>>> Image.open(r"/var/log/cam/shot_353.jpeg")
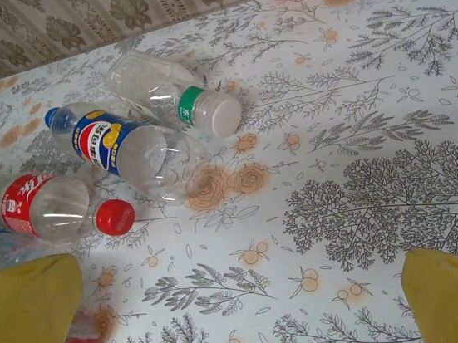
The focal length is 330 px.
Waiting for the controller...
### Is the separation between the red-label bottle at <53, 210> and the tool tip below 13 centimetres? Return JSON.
{"answer": false}

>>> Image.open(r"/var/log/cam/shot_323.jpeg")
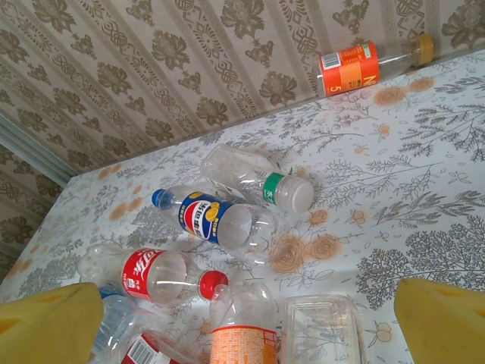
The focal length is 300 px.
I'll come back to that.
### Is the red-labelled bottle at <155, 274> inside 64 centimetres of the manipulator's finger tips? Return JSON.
{"answer": true}

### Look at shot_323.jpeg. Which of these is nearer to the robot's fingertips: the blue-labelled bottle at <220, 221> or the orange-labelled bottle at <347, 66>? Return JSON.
{"answer": "blue-labelled bottle"}

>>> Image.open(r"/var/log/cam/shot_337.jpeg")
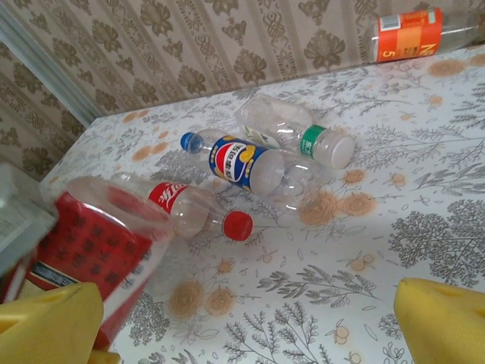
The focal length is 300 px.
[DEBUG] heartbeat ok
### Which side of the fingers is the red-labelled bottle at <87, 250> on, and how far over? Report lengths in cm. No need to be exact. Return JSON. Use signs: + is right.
{"right_cm": -8}

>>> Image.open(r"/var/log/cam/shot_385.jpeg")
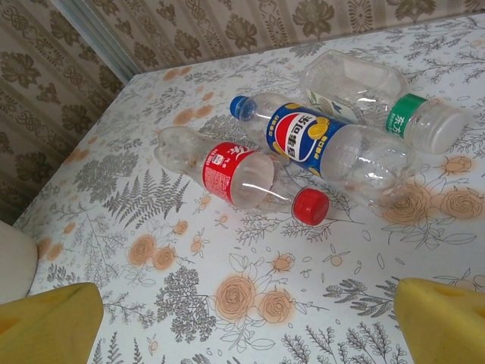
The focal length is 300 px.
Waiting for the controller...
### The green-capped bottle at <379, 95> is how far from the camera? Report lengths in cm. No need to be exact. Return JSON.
{"answer_cm": 27}

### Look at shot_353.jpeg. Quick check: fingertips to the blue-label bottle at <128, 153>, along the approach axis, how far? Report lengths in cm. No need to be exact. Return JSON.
{"answer_cm": 18}

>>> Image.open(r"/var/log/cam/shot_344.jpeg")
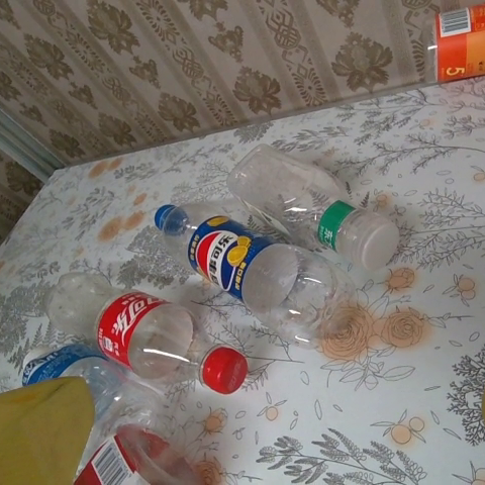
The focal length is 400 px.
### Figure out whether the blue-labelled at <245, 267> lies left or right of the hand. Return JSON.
{"answer": "left"}

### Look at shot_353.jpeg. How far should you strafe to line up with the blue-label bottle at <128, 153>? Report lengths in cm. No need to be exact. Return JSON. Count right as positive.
{"right_cm": -9}

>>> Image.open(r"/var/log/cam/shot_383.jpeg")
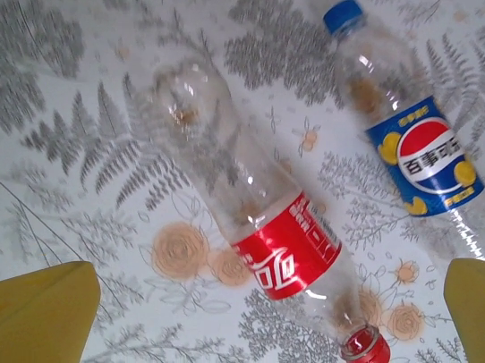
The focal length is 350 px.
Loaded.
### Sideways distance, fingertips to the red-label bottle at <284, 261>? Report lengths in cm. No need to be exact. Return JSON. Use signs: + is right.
{"right_cm": 1}

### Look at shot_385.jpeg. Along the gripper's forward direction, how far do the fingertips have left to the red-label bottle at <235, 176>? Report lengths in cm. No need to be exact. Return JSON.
{"answer_cm": 18}

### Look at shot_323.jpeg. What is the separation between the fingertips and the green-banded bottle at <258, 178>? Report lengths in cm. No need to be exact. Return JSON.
{"answer_cm": 27}

